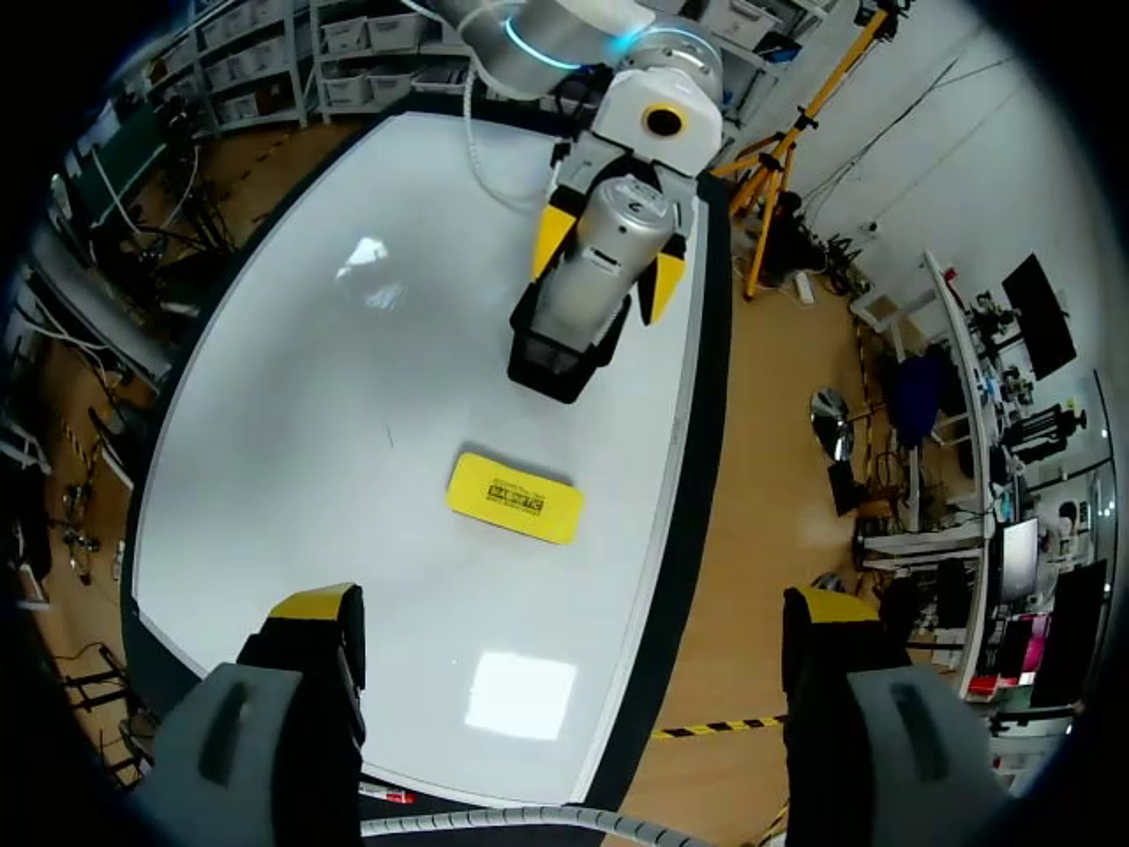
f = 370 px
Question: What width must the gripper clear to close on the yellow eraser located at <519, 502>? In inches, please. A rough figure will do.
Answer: It measures about 2 inches.

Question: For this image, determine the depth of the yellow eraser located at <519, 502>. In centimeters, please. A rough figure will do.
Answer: The depth is 30 centimeters.

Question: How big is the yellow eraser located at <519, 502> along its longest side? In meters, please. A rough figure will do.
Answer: Probably 0.11 meters.

